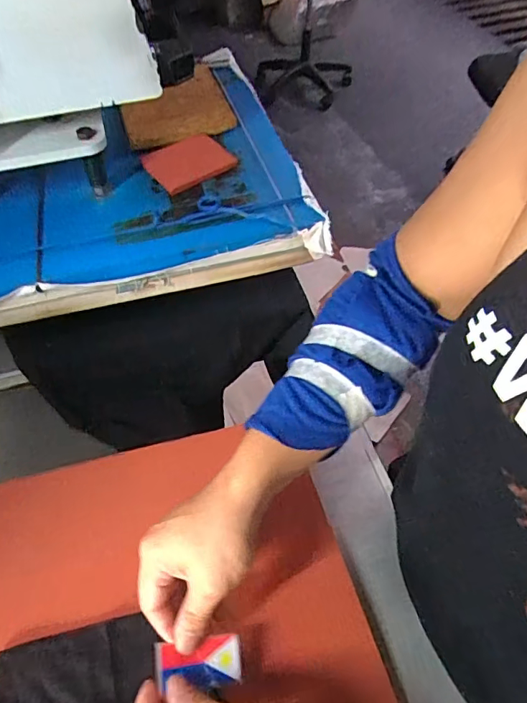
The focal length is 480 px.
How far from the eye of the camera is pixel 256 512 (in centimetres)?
35.0

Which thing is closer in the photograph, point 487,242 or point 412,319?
point 487,242

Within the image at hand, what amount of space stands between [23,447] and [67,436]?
0.173 feet

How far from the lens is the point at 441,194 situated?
1.132 feet

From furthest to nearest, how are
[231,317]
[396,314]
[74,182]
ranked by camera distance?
[231,317] → [74,182] → [396,314]

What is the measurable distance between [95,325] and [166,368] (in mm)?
116

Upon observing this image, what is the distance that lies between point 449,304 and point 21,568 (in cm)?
44.2

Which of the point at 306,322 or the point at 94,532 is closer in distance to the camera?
the point at 94,532

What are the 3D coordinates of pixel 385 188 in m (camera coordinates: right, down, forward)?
(0.610, -0.827, 2.546)

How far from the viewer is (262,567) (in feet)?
1.389

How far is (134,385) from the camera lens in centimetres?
63.1

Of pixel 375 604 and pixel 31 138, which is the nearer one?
pixel 375 604

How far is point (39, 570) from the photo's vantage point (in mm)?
424

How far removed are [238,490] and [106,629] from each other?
7.20 inches

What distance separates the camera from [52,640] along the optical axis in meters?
0.375

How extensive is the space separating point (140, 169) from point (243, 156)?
12.8 cm

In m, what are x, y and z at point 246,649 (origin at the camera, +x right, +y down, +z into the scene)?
(-0.015, 0.247, 0.382)

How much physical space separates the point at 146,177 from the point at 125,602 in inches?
18.46

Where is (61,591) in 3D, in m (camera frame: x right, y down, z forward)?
(-0.186, 0.221, 0.412)

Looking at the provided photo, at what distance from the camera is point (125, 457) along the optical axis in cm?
48.7

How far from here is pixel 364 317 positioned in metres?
0.377

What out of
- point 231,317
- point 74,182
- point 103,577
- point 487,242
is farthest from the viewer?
point 231,317

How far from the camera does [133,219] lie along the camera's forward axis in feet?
1.748
